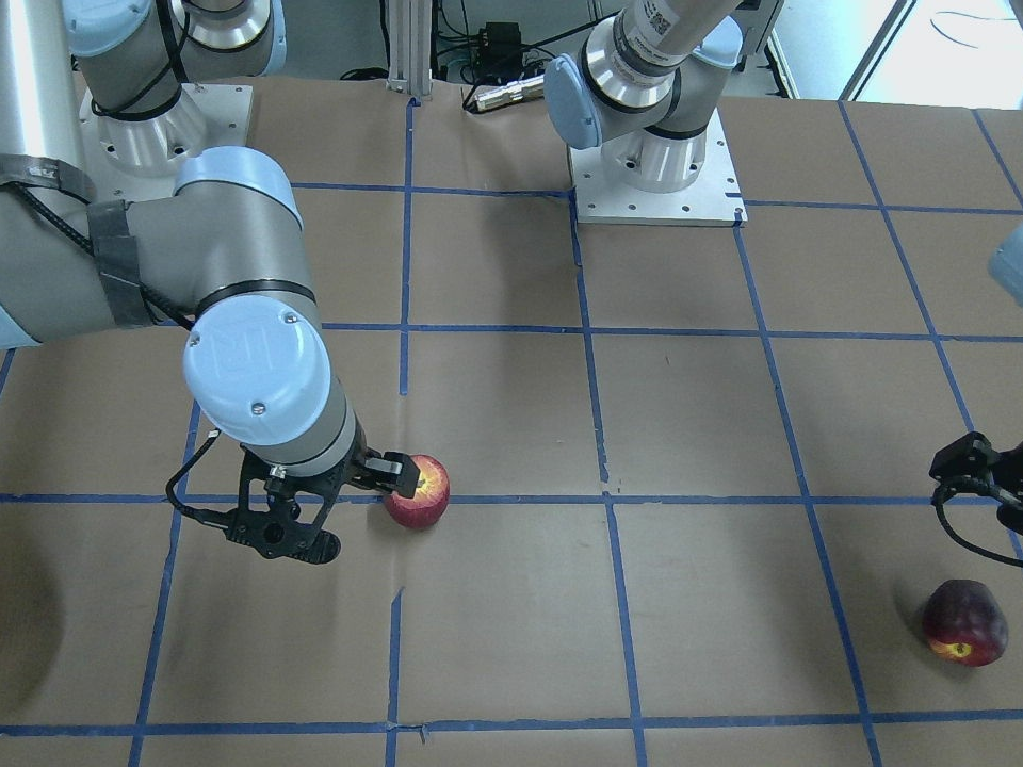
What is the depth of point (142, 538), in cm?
81.7
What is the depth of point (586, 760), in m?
0.726
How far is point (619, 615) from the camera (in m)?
0.800
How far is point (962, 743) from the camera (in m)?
0.749
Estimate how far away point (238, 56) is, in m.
0.938
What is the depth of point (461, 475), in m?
0.869
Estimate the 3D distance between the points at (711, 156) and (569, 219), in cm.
25.4
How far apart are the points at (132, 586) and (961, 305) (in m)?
1.125
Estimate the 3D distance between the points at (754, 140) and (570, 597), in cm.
80.4
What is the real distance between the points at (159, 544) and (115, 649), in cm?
11.2
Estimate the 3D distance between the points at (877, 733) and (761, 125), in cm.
90.5
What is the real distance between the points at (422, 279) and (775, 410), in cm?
48.7
